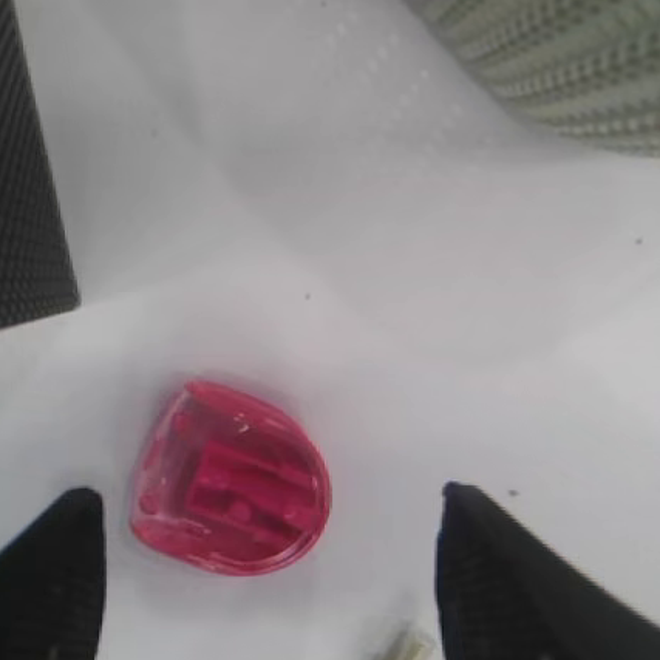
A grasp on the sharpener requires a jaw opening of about 41 mm.
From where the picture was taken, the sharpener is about 157 mm away.
